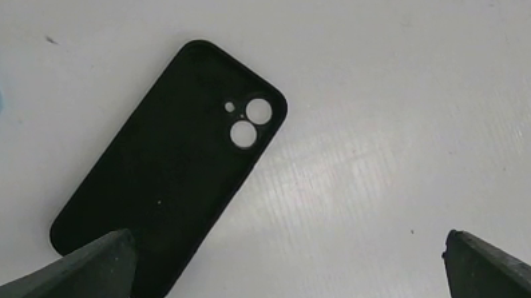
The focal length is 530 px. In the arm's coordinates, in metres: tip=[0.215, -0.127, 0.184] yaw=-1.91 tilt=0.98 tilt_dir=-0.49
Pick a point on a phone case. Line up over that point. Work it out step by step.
Phone case: at (171, 170)
Where the gripper would land: (227, 232)
Error right in the image ~ -0.034 m
Error up in the image ~ 0.037 m
Image right, in the arm's axes = (cos(yaw), sin(yaw)) = (cos(-1.91), sin(-1.91)) = (-0.333, -0.943)
Image up, in the arm's axes = (-sin(yaw), cos(yaw)) = (0.943, -0.333)
Move = error right * image right + error up * image up = -0.034 * (-0.333, -0.943) + 0.037 * (0.943, -0.333) = (0.046, 0.020) m
Goal = tip + move = (0.215, -0.127) + (0.046, 0.020) = (0.261, -0.107) m
Length of the move = sqrt(0.046**2 + 0.020**2) = 0.050 m
Lined up before the move (within 0.02 m)? 0.050 >= 0.02, so no
